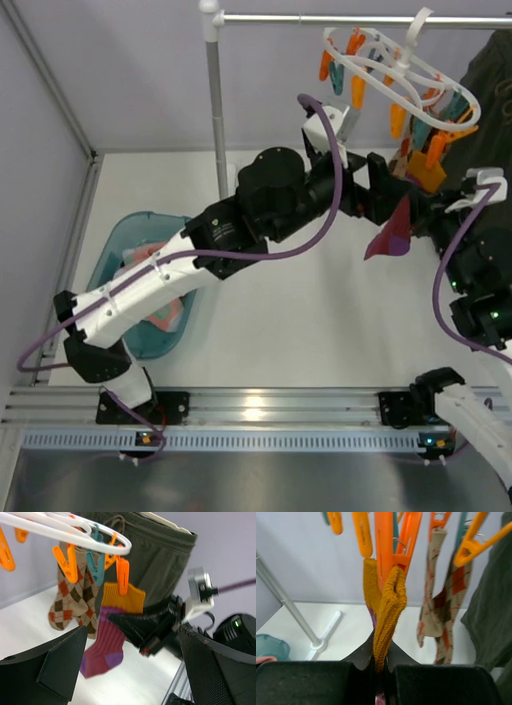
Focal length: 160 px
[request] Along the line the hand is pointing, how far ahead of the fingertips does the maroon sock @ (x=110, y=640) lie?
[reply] 2.8 in in the pointing direction.
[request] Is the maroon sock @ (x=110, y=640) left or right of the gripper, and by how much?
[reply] Roughly 1.6 in left for the maroon sock @ (x=110, y=640).
